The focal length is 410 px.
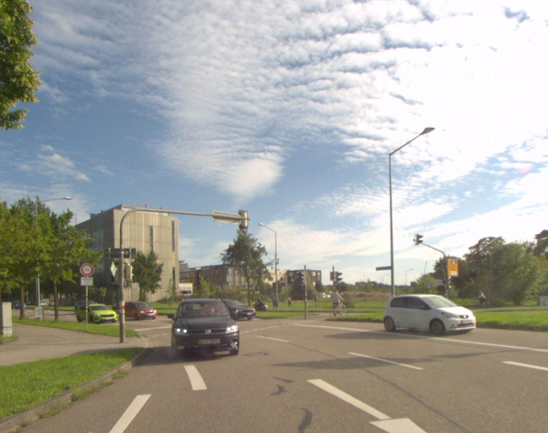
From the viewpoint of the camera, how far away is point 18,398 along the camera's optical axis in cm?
665

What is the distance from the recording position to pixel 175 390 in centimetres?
740

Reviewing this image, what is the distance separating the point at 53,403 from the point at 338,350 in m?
8.18

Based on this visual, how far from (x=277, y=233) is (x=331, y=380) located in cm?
4307

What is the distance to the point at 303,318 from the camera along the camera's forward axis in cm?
2741

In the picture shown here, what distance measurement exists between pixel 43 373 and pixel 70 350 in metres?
4.89

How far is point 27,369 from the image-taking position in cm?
967

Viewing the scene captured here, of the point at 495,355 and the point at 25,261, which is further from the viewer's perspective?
the point at 25,261

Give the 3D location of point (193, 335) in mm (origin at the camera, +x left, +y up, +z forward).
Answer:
(2106, -3094, 10412)

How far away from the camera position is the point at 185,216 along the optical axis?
61.5ft

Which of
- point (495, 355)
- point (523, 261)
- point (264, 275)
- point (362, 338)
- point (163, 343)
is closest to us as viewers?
point (495, 355)

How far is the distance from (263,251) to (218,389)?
4748 cm

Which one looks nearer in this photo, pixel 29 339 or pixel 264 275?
pixel 29 339

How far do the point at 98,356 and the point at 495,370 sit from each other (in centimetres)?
1038

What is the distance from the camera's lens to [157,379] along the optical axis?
8632 millimetres

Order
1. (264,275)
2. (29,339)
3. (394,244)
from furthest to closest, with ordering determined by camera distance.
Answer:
1. (264,275)
2. (394,244)
3. (29,339)

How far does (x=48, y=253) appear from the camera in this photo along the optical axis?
29231 millimetres

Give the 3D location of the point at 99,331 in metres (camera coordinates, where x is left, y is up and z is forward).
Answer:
(9.01, -5.92, 20.58)

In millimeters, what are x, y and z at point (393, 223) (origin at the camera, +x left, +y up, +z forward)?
(-6968, -524, 24530)

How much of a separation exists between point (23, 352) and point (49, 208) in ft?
90.8

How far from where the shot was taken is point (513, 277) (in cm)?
4203

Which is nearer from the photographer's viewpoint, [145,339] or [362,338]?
[362,338]

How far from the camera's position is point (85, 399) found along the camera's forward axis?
266 inches
